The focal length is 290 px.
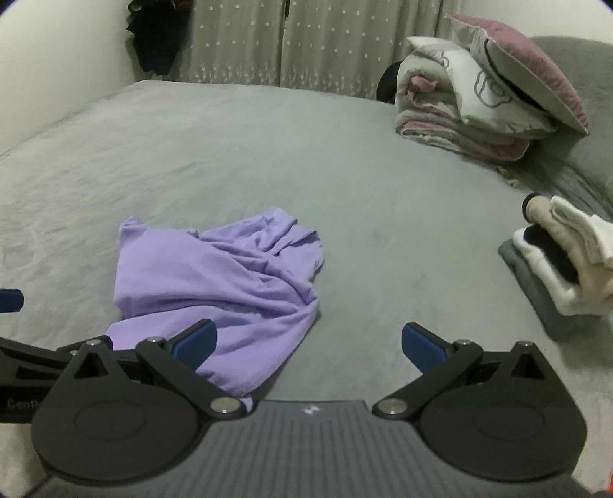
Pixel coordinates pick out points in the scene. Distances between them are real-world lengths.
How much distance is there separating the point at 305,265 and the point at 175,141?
18.94 inches

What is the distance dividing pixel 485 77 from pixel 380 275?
69.2 centimetres

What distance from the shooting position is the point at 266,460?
0.041m

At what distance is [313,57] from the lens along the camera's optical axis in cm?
169.1

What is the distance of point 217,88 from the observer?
110.0cm

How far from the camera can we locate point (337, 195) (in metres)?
0.498

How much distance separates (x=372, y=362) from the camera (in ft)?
0.878

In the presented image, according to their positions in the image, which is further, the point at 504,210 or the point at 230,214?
the point at 504,210

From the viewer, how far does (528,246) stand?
0.368 meters

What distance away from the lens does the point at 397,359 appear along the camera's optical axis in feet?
0.900

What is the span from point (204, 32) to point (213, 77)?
41.0 centimetres

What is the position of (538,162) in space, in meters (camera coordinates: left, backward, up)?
(-0.757, -0.682, 0.307)

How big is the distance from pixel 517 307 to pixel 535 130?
1.949 feet

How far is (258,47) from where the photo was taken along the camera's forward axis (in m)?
1.676

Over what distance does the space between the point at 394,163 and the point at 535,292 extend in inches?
18.31

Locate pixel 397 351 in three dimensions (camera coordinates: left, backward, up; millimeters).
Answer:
(-92, -281, -100)

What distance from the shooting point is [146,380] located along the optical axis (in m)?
0.077

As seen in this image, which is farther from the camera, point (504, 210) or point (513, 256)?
point (504, 210)

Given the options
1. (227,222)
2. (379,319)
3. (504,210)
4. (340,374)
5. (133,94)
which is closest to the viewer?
(340,374)

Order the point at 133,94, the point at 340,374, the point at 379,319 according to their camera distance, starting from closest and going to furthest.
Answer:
1. the point at 340,374
2. the point at 379,319
3. the point at 133,94

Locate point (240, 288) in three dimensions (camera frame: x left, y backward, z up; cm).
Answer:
(7.3, -29.8, -3.5)

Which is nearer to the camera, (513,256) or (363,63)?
(513,256)

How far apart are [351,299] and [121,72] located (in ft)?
7.998
